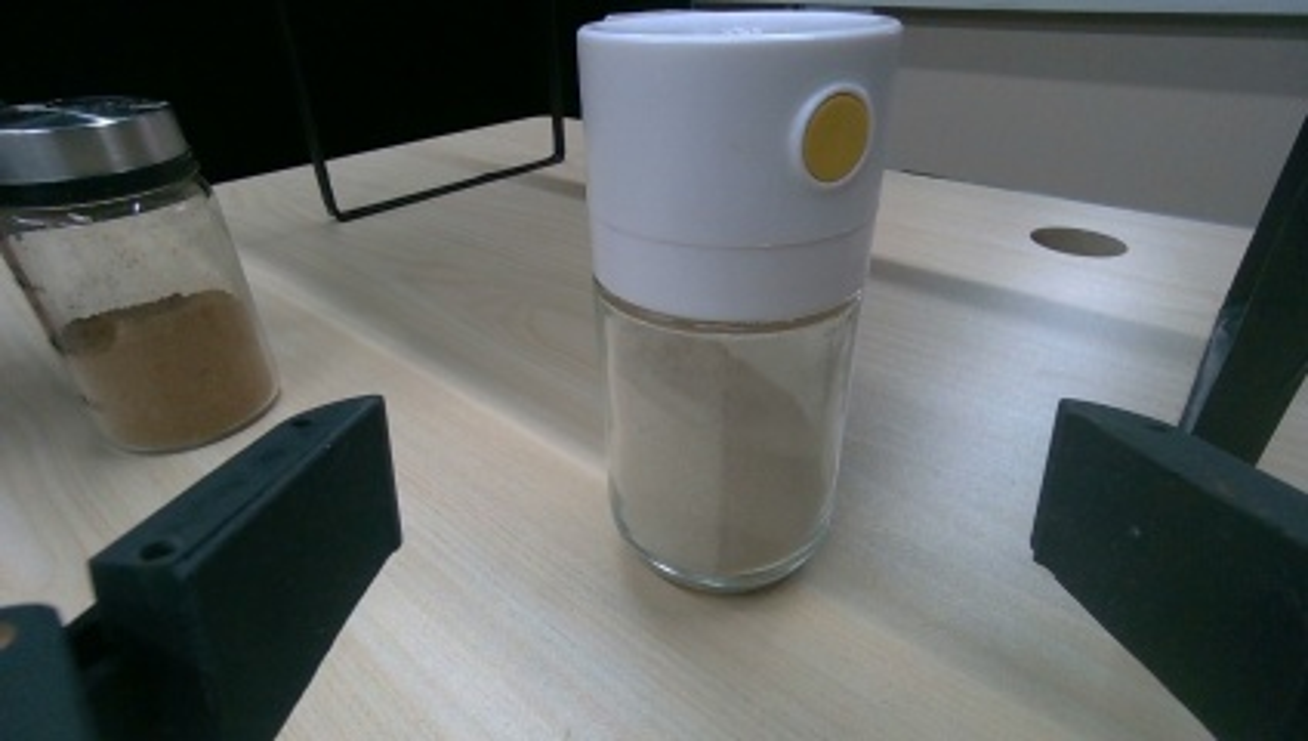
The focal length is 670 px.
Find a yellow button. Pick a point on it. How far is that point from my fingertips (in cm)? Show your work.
Where the fingertips would meet: pixel (705, 410), depth: about 11.2 cm
Yellow button: pixel (837, 137), depth: about 12.5 cm
Ahead = object depth - fingertip depth = 12.5 - 11.2 = 1.3 cm
Right of the fingertips: about 2.6 cm
Down from the fingertips: about -5.0 cm
Distance = sqrt(ahead^2 + right^2 + down^2) = sqrt(1.3^2 + 2.6^2 + (-5.0)^2) = 5.8 cm
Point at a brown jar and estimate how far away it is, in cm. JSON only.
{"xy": [140, 279], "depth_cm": 22.2}
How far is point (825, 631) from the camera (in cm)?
17.9
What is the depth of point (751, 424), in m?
0.159
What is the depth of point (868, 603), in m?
0.186
